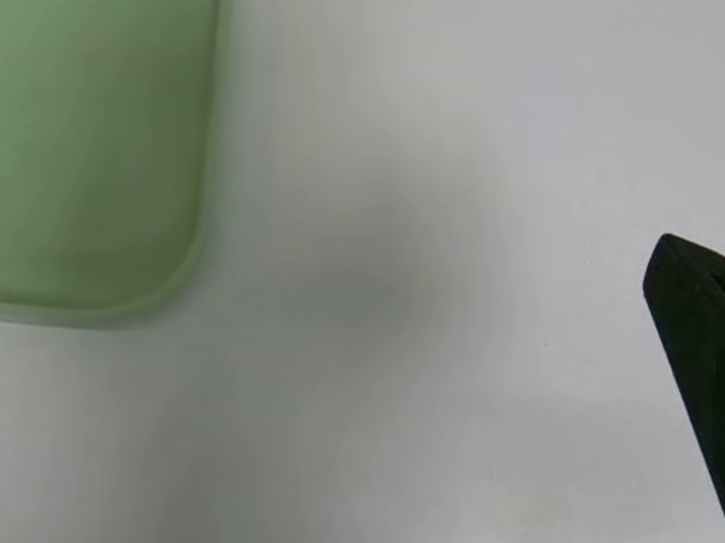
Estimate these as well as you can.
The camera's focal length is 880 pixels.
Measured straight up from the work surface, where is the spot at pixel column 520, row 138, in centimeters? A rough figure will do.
0
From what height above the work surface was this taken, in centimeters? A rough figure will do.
26
